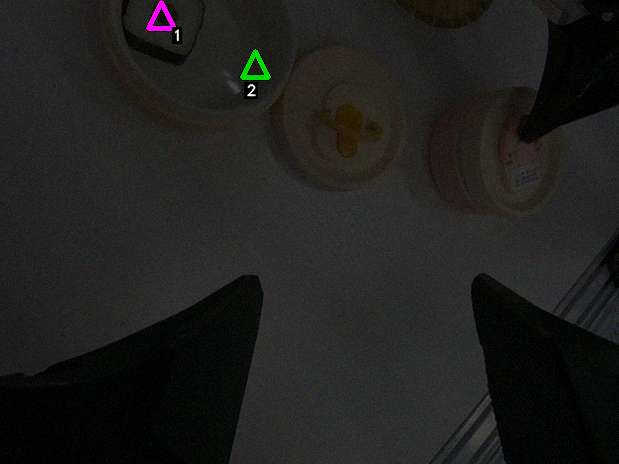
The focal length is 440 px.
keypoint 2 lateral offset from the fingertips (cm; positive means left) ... 7.8
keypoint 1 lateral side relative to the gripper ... left
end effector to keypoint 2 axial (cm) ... 21.3
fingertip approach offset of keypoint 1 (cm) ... 18.8
